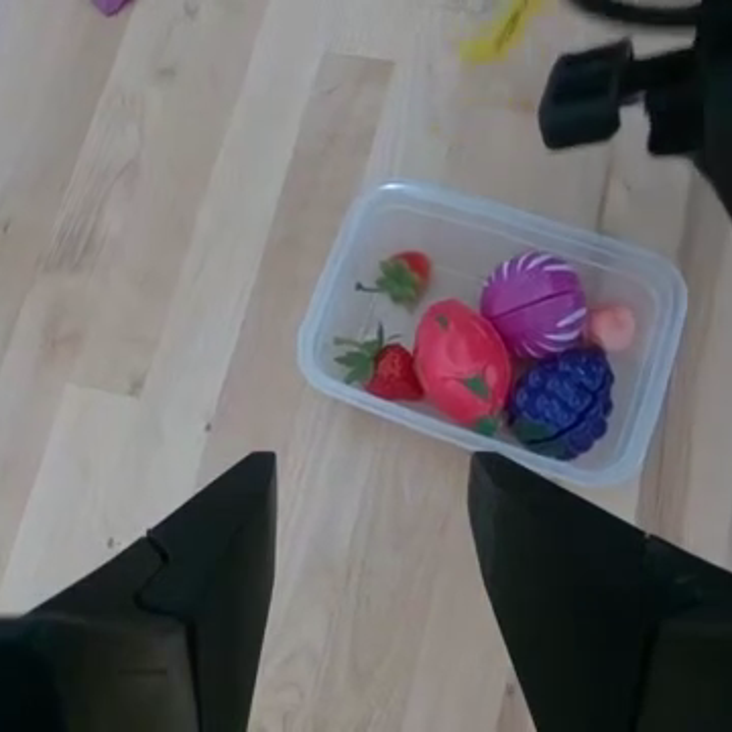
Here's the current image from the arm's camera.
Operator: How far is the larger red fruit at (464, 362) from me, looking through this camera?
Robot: roughly 31.9 cm
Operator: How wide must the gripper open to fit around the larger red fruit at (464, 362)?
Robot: roughly 4.9 cm
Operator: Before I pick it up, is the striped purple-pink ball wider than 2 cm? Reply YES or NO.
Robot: YES
